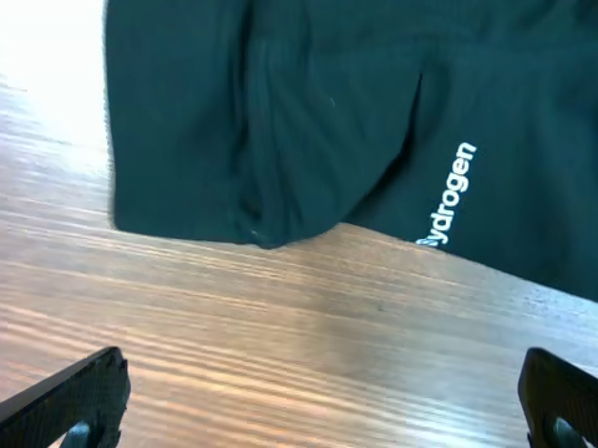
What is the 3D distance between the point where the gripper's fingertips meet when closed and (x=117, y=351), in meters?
0.048

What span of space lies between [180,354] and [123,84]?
149 mm

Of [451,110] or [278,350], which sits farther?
[278,350]

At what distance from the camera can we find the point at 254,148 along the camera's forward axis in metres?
0.206

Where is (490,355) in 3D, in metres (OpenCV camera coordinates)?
(0.118, 0.081, 0.240)

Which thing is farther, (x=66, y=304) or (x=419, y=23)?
(x=66, y=304)

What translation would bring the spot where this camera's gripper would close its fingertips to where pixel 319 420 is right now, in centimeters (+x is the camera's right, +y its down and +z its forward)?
(0.7, 8.7, 15.3)

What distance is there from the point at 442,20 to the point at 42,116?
20.5 centimetres

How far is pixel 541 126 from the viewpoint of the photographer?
0.205 m

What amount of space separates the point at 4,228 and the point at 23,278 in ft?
0.092

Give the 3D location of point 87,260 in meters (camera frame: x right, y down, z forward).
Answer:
(-0.113, 0.020, 0.225)

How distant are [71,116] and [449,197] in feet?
0.640

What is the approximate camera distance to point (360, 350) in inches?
9.37

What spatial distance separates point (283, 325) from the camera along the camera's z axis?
0.234 m

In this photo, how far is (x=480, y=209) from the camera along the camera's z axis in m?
0.208

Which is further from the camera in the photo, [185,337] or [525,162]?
[185,337]

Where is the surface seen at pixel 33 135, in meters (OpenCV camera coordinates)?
(-0.133, -0.045, 0.211)

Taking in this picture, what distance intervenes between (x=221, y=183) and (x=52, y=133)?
8.7 centimetres

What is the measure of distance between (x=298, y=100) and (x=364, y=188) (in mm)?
55

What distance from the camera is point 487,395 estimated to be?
246 mm

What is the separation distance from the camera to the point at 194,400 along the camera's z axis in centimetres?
24.4

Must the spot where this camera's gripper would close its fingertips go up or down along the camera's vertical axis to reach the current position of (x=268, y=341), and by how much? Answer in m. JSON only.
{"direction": "down", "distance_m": 0.034}

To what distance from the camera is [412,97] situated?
20.1cm

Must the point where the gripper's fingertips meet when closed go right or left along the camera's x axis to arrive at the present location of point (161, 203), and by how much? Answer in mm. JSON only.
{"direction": "left", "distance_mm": 76}

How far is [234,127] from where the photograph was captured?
0.207 m
